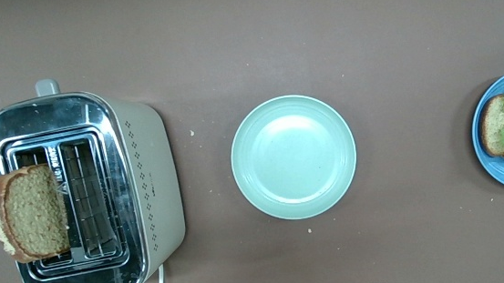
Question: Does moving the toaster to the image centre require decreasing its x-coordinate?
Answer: no

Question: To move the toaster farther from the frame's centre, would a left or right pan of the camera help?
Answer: right

